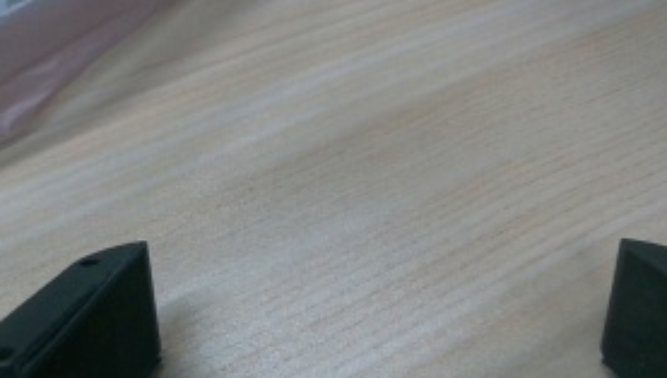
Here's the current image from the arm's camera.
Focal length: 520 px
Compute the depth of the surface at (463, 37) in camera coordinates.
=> 5.8 inches
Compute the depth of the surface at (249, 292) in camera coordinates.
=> 4.2 inches
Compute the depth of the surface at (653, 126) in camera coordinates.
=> 5.1 inches
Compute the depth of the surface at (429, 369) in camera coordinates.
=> 3.9 inches
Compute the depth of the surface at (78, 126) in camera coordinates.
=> 5.2 inches
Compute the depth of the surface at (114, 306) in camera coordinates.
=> 2.9 inches
